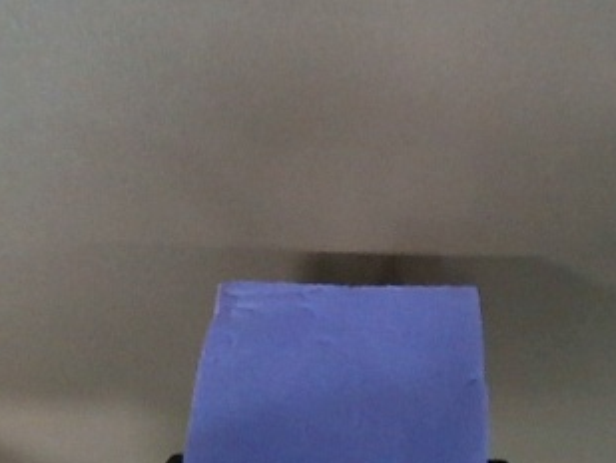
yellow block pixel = not in this picture
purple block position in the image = (x=331, y=428)
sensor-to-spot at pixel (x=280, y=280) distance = 201 millimetres
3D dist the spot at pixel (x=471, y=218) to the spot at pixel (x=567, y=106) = 35 millimetres
